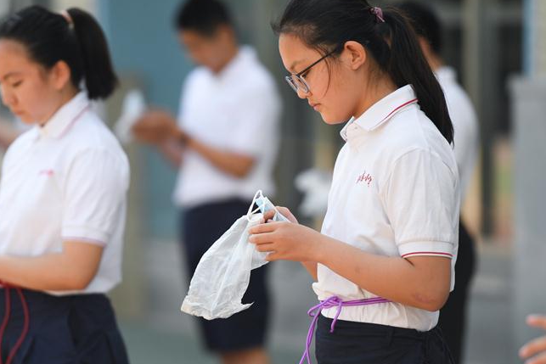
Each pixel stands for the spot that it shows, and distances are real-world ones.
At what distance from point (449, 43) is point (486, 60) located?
1.15 ft

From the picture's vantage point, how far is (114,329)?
21.5 feet

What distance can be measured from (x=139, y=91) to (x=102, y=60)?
885 cm

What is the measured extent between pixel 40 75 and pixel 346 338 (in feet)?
5.68

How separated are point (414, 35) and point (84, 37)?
1.68m

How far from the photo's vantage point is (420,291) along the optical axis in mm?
4780

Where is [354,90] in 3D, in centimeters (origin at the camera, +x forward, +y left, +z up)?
(510, -19, 22)

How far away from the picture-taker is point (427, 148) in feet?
16.0

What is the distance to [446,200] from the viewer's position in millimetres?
4856

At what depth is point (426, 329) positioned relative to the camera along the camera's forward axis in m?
5.13

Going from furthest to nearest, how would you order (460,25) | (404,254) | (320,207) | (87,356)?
1. (460,25)
2. (320,207)
3. (87,356)
4. (404,254)

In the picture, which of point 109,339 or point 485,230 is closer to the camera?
point 109,339

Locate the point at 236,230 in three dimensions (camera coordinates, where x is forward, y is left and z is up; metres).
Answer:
(5.21, 0.09, -0.12)

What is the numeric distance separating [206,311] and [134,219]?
34.0 feet

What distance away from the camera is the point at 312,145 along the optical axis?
590 inches

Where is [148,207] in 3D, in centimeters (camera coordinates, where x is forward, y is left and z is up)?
(1603, 92, -19)

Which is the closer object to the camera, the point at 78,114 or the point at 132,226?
the point at 78,114

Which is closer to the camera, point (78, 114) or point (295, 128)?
point (78, 114)

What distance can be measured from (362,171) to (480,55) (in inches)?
331

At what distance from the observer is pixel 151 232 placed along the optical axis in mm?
16245

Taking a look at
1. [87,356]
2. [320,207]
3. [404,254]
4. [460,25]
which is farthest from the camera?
[460,25]

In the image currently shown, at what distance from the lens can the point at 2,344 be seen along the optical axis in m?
6.35

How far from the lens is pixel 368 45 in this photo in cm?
509
